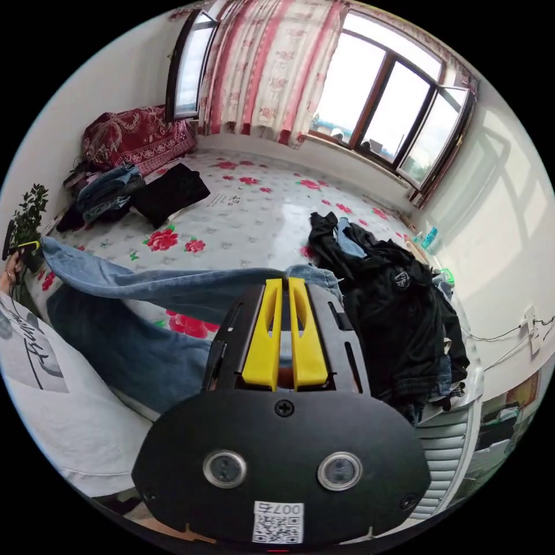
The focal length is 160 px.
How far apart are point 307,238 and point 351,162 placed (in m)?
1.413

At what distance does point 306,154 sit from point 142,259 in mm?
1813

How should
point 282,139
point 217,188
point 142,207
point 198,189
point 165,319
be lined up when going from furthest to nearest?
point 282,139, point 217,188, point 198,189, point 142,207, point 165,319

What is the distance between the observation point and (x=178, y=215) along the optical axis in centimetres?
72.4

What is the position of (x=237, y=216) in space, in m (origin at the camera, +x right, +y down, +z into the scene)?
(-0.222, -0.357, 0.810)

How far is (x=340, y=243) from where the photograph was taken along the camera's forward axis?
0.840 meters

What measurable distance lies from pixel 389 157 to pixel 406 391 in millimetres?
2500

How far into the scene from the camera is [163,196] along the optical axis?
0.620 m

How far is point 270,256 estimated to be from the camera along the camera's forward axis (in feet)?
2.269

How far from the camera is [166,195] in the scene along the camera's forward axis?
0.624 m

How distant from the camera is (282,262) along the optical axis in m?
0.687

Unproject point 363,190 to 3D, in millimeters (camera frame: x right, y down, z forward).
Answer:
(1051, -1151, 1664)

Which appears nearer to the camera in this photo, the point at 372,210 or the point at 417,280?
the point at 417,280

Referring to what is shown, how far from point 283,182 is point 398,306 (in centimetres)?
125.4

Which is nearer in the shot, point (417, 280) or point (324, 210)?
point (417, 280)

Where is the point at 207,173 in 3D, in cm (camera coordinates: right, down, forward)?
(-58.7, -89.7, 107.8)

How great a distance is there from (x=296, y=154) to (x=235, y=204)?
1191mm

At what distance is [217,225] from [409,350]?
0.958m

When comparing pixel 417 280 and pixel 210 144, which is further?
pixel 210 144

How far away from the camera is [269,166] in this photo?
1.408m

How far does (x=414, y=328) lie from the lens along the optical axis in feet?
1.494

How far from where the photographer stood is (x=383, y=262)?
640 mm

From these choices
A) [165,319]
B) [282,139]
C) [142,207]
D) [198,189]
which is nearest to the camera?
[165,319]
